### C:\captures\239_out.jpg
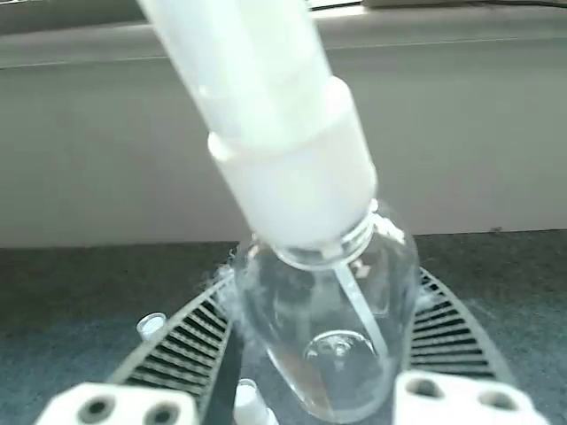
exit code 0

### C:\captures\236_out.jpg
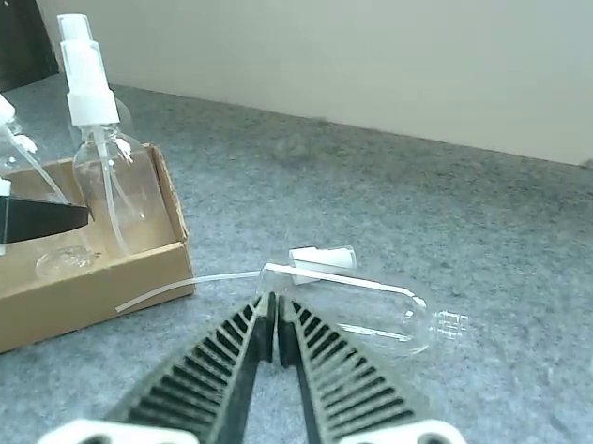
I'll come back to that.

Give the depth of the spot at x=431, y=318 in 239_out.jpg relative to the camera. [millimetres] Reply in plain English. I'd say 96 millimeters.
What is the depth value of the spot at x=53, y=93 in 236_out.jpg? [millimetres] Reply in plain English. Its depth is about 590 millimeters.
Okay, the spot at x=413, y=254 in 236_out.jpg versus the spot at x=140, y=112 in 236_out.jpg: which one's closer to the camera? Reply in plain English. The spot at x=413, y=254 in 236_out.jpg is nearer the lens.
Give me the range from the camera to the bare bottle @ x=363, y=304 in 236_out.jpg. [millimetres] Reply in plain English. 256 millimeters, roughly.
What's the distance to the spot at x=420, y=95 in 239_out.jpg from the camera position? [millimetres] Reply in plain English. Estimated at 378 millimeters.
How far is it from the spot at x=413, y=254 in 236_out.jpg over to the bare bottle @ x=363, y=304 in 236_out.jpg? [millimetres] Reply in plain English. Estimated: 60 millimeters.
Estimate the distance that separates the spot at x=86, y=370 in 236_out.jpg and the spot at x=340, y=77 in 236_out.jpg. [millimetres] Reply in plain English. Around 354 millimeters, point to point.
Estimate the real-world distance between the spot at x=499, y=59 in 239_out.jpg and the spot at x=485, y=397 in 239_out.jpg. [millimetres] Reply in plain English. Looks like 364 millimeters.
